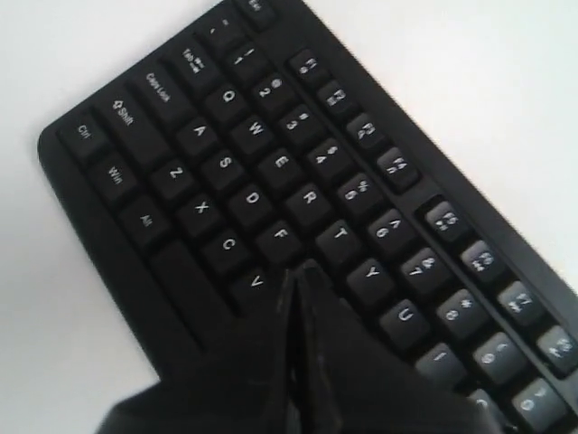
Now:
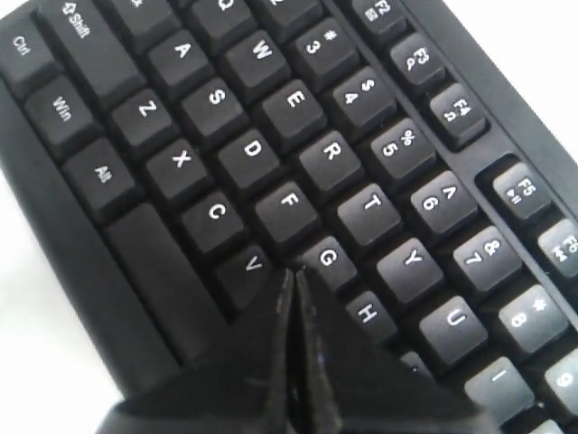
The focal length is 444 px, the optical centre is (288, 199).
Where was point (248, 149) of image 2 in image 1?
[249, 198]
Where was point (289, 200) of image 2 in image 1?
[280, 233]
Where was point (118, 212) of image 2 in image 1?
[156, 248]
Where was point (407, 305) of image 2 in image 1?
[370, 307]
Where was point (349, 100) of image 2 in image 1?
[319, 161]
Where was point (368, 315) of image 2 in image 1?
hidden
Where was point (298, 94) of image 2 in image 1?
[283, 158]
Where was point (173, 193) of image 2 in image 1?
[197, 233]
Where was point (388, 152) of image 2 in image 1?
[349, 197]
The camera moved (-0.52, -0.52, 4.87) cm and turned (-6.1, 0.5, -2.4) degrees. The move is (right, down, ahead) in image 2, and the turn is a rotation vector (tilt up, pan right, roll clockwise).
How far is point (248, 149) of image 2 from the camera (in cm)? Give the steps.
In image 1: (249, 198)
Lens distortion: small
With the camera's turn undone = (249, 198) rotated by (6.1, -0.5, 2.4) degrees = (246, 149)
Shift in x = 246 − 248 = -2 px, too small to triangulate
Depth ≈ 13.0 cm
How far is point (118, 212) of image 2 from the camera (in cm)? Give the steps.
In image 1: (156, 248)
Lens distortion: small
With the camera's turn undone = (156, 248) rotated by (6.1, -0.5, 2.4) degrees = (152, 195)
Shift in x = 152 − 118 = 34 px
Pixels from centre = 152 − 288 = -136 px
Depth = (focal length × move right − pixels from centre × move ahead) ÷ shift = (444 × (-0.52) − (-136) × 4.87) ÷ 34 = (-230.88 − (-662.32)) ÷ 34 = 431.44 ÷ 34 = 12.7 cm
